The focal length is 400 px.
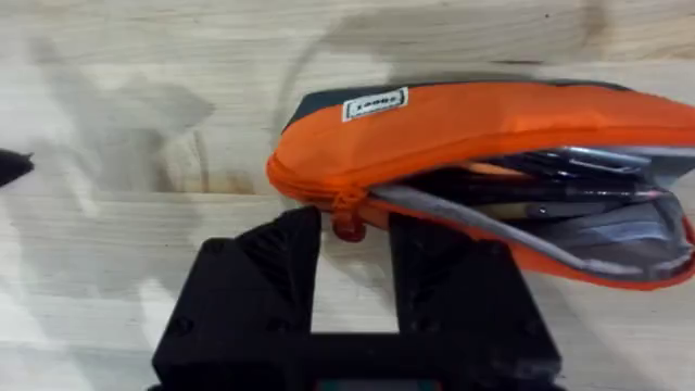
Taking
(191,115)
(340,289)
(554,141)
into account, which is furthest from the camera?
(340,289)

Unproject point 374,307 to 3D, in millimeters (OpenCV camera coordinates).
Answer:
(16, 89, 298)

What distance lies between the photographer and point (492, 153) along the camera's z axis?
0.18 meters

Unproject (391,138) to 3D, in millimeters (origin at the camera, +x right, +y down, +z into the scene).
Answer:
(19, -25, 195)

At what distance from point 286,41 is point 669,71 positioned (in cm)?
23.5

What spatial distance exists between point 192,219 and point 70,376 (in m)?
0.20

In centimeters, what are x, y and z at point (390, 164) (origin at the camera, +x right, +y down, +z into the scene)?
(1.8, -1.2, 18.8)

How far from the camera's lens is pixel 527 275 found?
27.7cm

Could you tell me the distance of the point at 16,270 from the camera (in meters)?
0.32

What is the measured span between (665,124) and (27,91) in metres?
0.39

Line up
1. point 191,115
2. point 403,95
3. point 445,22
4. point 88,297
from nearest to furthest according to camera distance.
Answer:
1. point 403,95
2. point 445,22
3. point 191,115
4. point 88,297

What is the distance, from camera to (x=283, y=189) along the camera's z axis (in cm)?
21.0

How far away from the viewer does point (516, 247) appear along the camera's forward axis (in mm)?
197

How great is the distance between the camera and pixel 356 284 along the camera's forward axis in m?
0.29

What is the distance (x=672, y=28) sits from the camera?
0.762ft

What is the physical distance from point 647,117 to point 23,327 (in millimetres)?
468

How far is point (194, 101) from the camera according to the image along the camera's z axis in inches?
10.79

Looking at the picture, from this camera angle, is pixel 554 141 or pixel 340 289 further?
pixel 340 289

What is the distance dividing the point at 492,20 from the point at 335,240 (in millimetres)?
177

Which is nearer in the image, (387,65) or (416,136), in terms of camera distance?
(416,136)

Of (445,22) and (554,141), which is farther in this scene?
(445,22)

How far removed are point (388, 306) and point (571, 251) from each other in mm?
134

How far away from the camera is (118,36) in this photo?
26.9cm
